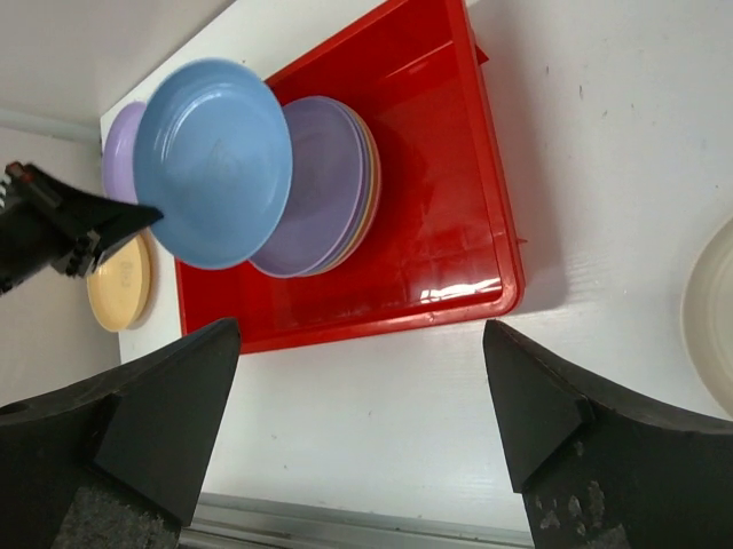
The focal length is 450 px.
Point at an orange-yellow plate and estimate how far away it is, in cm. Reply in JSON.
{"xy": [118, 288], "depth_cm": 81.9}
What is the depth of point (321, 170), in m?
0.466
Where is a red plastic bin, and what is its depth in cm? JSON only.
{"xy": [436, 262], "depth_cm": 44.8}
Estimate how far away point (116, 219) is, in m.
0.430
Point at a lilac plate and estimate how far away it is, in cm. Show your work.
Position in the image: (329, 165)
Endpoints: (296, 274), (334, 101)
Span in pixels = √((334 - 296)² + (274 - 101)²) = 177 px
Real span ≈ 18.2 cm
Depth = focal length · real span / span in pixels = 450 · 18.2 / 177 = 46.3 cm
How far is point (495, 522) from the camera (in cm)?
41.4
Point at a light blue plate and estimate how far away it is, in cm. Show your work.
Position in the image: (212, 159)
Endpoints: (213, 60), (213, 268)
Span in pixels = 268 - 60 = 208 px
Real span ≈ 19.8 cm
Depth = focal length · real span / span in pixels = 450 · 19.8 / 208 = 42.8 cm
